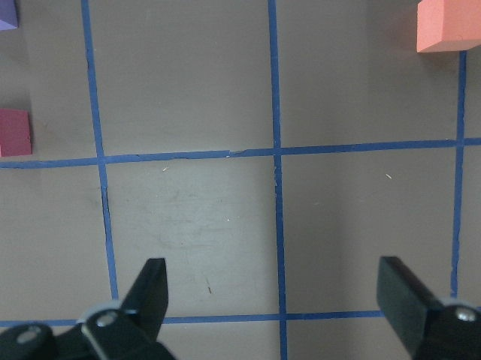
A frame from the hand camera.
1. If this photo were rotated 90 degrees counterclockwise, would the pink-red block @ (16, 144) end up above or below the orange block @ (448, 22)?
Below.
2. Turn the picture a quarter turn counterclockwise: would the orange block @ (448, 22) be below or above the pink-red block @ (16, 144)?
Above.
